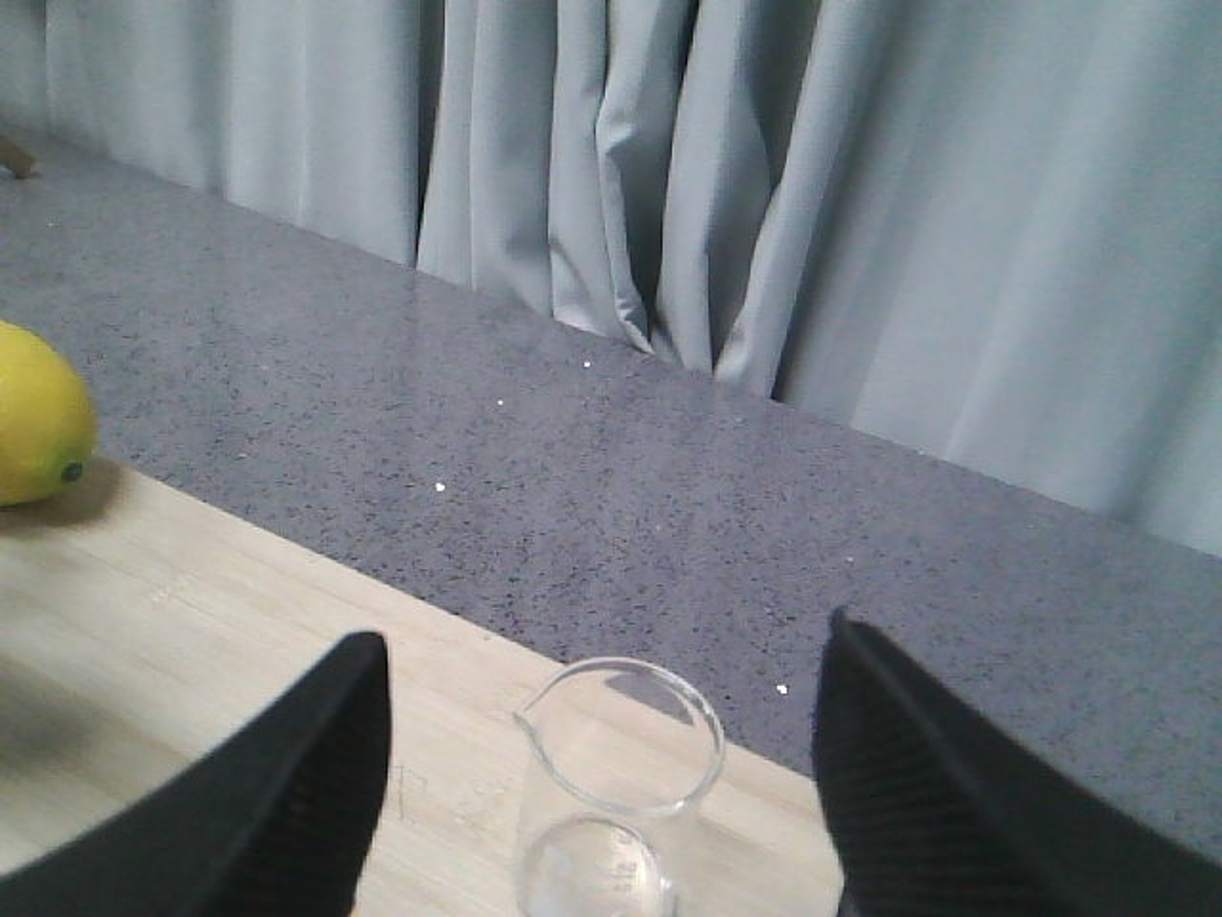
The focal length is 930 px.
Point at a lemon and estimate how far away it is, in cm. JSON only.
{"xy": [48, 425], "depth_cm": 33.3}
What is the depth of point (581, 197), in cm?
61.0
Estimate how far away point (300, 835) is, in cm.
8.0
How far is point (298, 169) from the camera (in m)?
0.723
